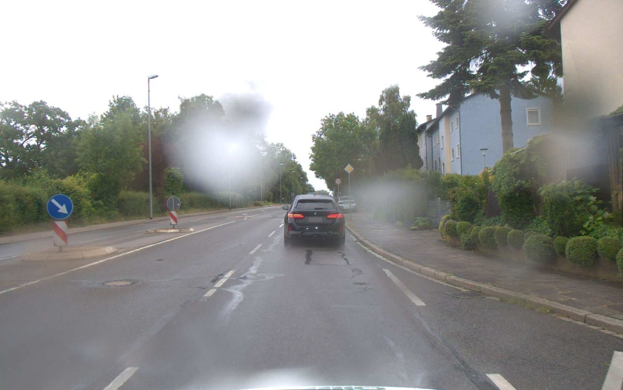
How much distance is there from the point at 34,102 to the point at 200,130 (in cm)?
3307

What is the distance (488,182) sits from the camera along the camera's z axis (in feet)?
45.7

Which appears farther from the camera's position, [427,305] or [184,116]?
[184,116]

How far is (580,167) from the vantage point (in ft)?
35.1

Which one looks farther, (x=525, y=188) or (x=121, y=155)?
(x=121, y=155)

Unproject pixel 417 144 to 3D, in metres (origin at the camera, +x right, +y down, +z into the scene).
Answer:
(12.89, -5.79, 66.65)

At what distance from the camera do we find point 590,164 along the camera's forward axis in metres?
10.4

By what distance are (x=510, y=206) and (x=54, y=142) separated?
254ft

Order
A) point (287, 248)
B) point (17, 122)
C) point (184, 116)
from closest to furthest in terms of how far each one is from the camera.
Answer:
1. point (287, 248)
2. point (184, 116)
3. point (17, 122)

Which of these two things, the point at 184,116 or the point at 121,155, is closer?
the point at 121,155

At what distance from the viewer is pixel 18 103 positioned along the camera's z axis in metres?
78.8

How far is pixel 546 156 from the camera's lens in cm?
1163

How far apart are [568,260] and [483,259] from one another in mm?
2016

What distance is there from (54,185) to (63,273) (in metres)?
20.3

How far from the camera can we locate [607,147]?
32.1ft

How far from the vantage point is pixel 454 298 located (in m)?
7.85

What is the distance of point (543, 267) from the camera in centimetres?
987

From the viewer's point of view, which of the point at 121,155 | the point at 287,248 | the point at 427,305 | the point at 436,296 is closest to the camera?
the point at 427,305

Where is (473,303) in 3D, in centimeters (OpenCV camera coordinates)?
(222, 150, 738)

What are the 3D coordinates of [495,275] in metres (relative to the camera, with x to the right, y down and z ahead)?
(3.16, 1.41, 9.25)

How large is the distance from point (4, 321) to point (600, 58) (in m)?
15.7

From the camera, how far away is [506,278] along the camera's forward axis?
913cm

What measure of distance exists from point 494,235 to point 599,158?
2837mm
